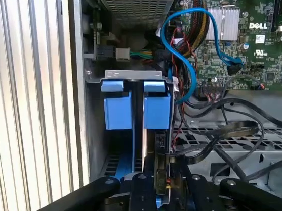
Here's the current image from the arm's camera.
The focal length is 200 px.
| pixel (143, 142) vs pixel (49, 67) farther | pixel (49, 67) |
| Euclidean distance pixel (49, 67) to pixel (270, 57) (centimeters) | 33.2 |
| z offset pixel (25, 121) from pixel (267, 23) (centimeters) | 4.5 |
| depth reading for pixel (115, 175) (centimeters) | 22.2 |
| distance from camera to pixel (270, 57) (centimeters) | 28.8 |
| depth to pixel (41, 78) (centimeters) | 31.0 |
